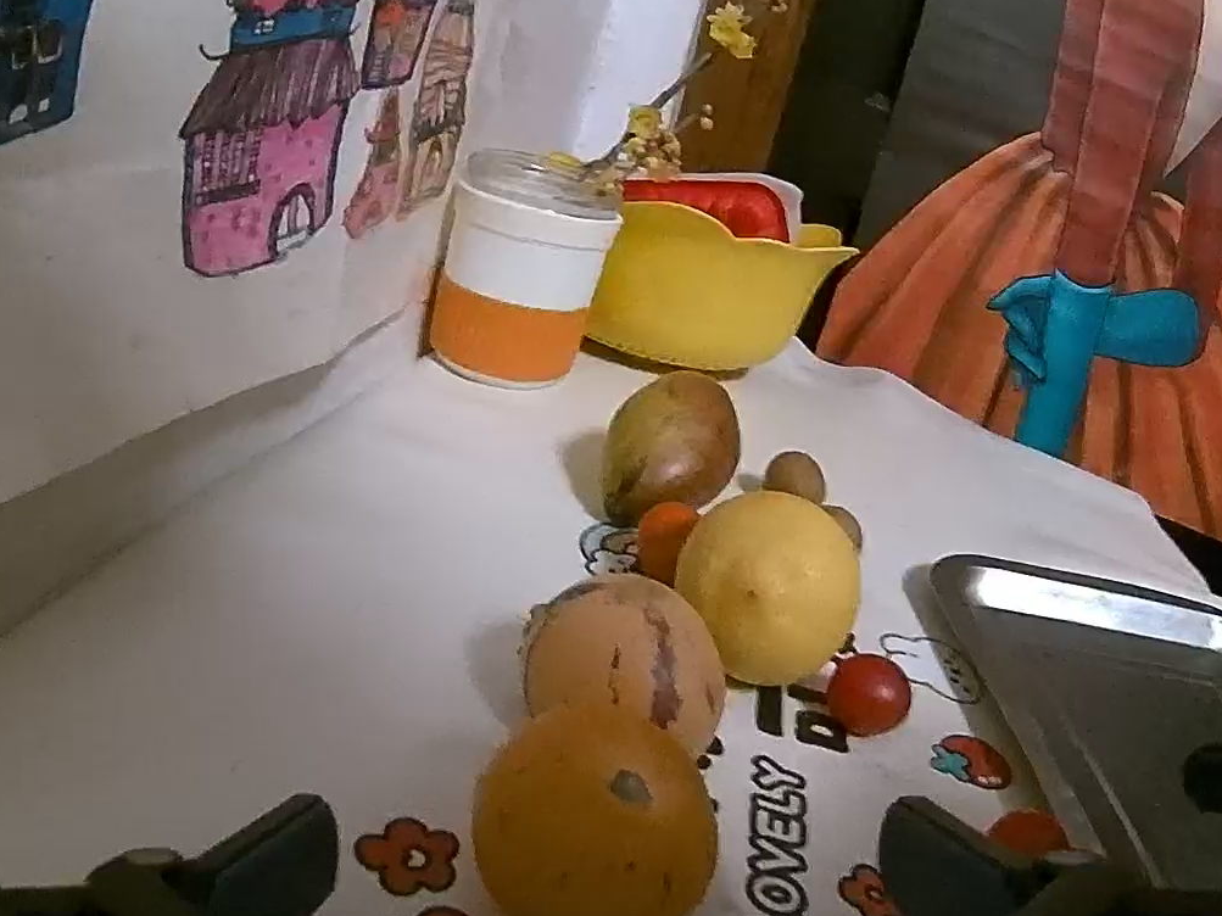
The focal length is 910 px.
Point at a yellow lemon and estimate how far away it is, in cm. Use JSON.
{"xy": [768, 586], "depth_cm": 23.9}
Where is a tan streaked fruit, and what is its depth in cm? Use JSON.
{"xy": [628, 663], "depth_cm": 19.9}
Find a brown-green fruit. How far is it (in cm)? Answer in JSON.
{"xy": [674, 446], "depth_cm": 33.1}
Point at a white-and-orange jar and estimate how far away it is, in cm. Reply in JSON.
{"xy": [522, 279], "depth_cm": 41.2}
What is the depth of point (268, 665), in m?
0.217
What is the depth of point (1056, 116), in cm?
73.9
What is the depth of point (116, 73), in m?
0.164
